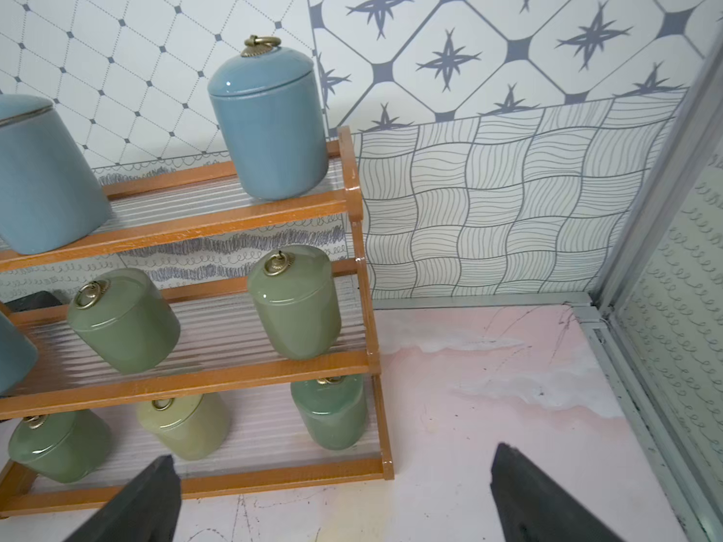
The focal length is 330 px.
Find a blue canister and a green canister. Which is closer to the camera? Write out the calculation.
Blue canister: pixel (261, 88), depth ≈ 19.9 cm
Green canister: pixel (119, 314), depth ≈ 29.1 cm
Comparison: 19.9 < 29.1
Closer: blue canister
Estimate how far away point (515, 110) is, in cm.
36.8
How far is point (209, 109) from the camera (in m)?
0.402
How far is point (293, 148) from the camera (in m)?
0.227
